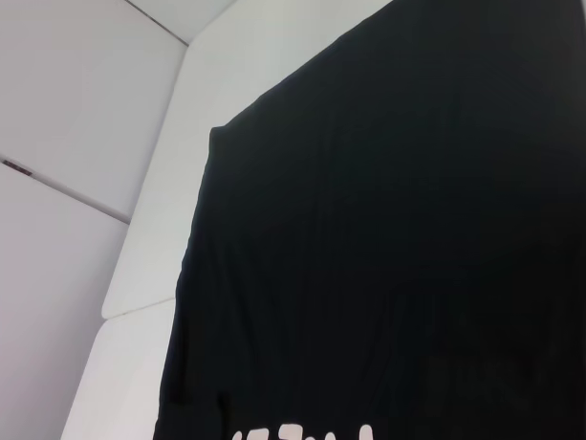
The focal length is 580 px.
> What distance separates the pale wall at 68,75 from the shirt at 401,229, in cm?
69.0
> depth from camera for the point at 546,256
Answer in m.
0.361
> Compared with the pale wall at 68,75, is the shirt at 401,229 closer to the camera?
yes
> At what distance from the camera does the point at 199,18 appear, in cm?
105.5
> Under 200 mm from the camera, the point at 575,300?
no
